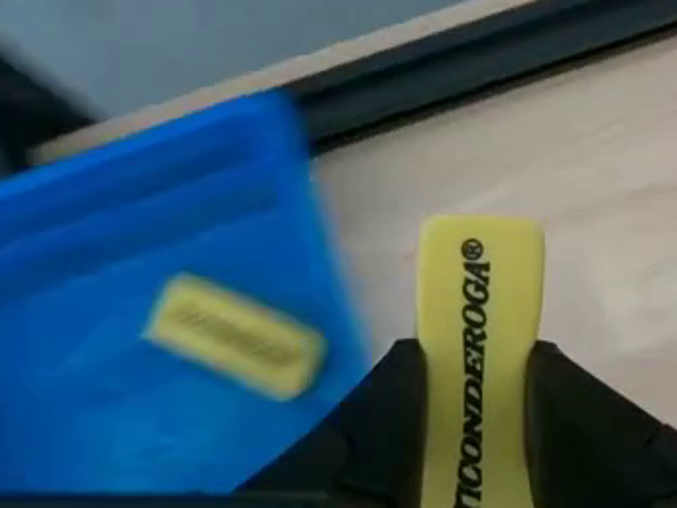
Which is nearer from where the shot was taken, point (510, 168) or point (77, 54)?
point (510, 168)

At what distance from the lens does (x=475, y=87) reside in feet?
0.70

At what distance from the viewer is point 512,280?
0.10 m

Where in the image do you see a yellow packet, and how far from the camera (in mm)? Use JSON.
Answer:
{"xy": [477, 381], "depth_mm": 97}

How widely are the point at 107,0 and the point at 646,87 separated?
0.93 metres

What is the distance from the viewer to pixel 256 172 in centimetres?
20.4

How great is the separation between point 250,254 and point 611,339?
124 millimetres

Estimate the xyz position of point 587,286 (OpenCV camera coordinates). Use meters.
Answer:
(0.083, 0.011, 0.205)

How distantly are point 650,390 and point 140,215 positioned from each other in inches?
6.79

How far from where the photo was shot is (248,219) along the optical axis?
8.83 inches

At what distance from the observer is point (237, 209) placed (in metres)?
0.22

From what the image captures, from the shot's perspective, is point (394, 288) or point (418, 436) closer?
point (418, 436)

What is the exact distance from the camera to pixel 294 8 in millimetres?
919

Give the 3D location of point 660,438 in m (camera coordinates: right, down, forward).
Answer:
(0.036, 0.021, 0.068)

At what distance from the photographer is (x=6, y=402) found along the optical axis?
0.737ft

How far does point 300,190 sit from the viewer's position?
0.586 ft

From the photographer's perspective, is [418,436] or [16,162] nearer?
[418,436]

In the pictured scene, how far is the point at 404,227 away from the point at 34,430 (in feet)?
0.46
